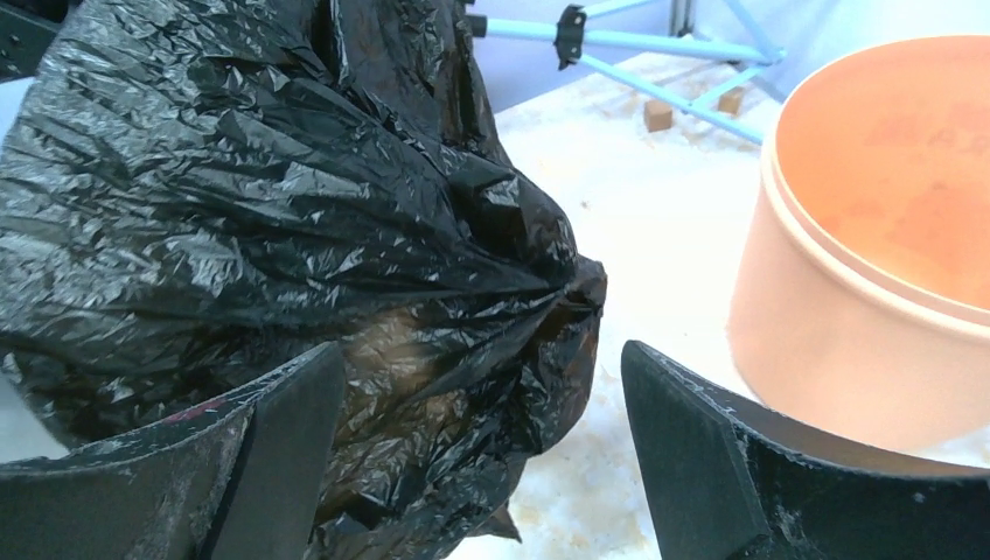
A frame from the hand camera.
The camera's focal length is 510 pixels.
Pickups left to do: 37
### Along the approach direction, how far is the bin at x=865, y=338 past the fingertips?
About 0.084m.

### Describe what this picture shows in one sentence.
A crinkled black plastic bag is in front of a gripper's two dark fingers, with an open orange container on the right and light blue tubing in the background.

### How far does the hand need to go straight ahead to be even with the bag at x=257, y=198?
About 0.037m.

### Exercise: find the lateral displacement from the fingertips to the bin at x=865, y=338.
Right 0.222m.

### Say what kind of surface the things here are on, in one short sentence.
They are on a whitish surface with brownish stains.

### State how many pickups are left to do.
37 pickups

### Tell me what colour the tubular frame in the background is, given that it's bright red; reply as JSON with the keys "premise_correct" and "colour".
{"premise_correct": false, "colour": "light blue"}

